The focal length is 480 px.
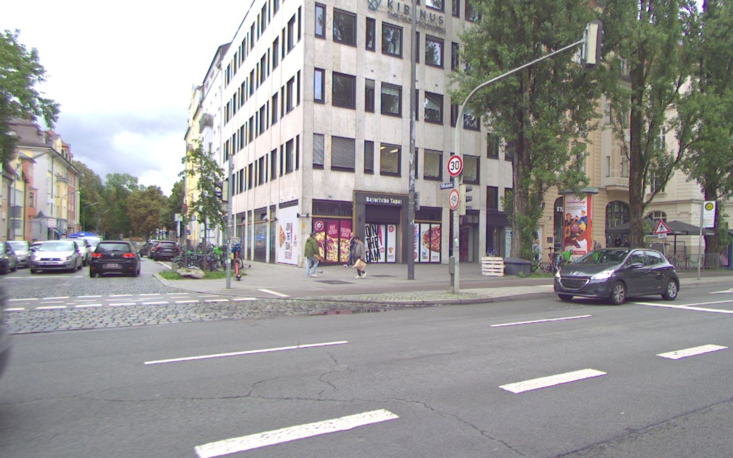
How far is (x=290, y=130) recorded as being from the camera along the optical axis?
1044 inches

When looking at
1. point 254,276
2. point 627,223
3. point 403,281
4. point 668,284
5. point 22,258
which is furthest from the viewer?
point 627,223

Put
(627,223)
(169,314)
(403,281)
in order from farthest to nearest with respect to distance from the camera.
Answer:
1. (627,223)
2. (403,281)
3. (169,314)

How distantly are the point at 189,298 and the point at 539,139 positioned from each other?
53.8 ft

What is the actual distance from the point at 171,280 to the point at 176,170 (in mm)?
6585

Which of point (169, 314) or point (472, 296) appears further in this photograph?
point (472, 296)

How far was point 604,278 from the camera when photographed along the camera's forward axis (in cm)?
1254

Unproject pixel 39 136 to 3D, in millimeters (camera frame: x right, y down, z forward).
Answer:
(-50260, -13735, 73817)

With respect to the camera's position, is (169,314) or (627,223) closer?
(169,314)

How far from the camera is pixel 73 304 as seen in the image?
137 inches

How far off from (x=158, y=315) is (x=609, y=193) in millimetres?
37524

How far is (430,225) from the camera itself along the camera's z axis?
96.4ft

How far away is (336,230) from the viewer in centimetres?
2598

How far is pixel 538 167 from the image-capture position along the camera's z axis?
20934 millimetres

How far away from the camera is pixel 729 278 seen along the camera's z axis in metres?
20.9

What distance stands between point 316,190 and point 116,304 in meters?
15.7

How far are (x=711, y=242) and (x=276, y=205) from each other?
90.9 feet

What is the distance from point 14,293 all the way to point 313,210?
22.2 metres

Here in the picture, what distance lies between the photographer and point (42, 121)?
54.6 ft

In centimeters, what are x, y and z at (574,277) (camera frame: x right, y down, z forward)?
(564, 125, 1321)

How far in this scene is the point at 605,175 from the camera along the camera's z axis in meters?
38.1

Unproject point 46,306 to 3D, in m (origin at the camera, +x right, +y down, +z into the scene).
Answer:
(-2.22, 0.52, 3.32)
